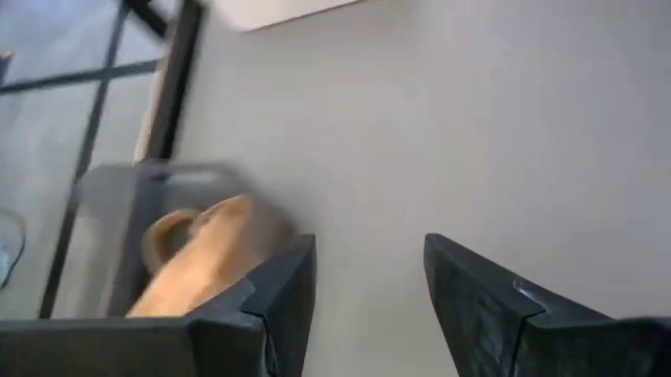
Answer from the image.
Of the spot at pixel [111, 147] and the spot at pixel [542, 39], the one nearer the lens is the spot at pixel [542, 39].
The range from the camera to the spot at pixel [648, 110] is 21 cm.
The spot at pixel [318, 90] is at a depth of 29 cm.
The range from the camera to the spot at pixel [386, 234] is 24 cm.
The depth of the spot at pixel [386, 340] is 22 cm.
In camera coordinates, the spot at pixel [77, 265] has a depth of 141 cm.
The distance separating the spot at pixel [542, 39] and the spot at pixel [386, 234] is roughly 18 cm.
